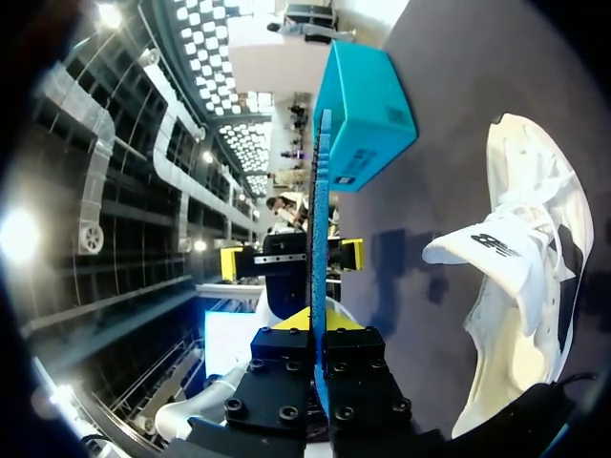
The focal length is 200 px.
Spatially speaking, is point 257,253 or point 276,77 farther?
point 276,77

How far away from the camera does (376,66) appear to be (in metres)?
0.316

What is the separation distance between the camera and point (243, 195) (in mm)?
7814

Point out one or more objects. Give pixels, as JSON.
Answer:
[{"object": "insole", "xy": [318, 211]}]

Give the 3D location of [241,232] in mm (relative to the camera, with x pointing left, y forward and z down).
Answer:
(3158, 7703, -94)

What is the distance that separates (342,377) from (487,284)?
11.2cm

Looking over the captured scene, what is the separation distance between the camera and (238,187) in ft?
25.397

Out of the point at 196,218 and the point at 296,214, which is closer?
the point at 296,214

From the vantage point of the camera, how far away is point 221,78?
420.2cm

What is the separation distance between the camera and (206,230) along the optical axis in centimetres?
673.2

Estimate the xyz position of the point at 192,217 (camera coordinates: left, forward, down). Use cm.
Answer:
(438.7, 594.7, -60.9)

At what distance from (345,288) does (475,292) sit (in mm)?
626

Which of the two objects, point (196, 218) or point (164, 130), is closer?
point (164, 130)

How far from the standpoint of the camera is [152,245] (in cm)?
408.0

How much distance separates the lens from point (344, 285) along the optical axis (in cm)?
80.8

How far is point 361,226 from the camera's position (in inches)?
24.34

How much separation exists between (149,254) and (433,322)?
6015mm

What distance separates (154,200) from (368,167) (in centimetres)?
593.4
